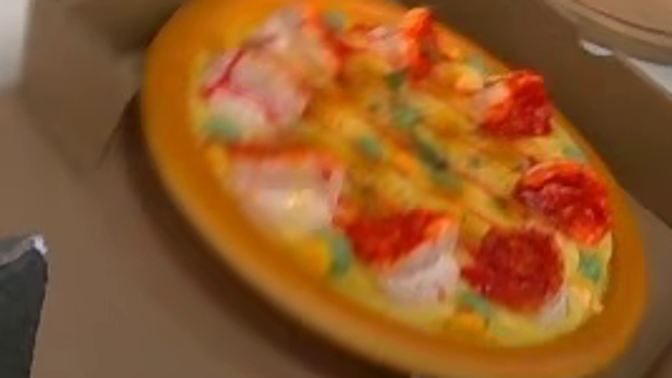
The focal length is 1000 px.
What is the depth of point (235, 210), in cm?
26.3
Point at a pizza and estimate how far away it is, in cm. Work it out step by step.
Position in the image: (411, 167)
Opposite edges: (206, 48), (608, 282)
Span in the image = √((608 − 206)² + (282 − 48)²) = 465 px
Real span ≈ 14.3 cm
Depth = focal length × real span ÷ span in the image = 1000 × 14.3 ÷ 465 = 30.8 cm
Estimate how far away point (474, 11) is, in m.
0.41
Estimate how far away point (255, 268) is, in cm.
25.6
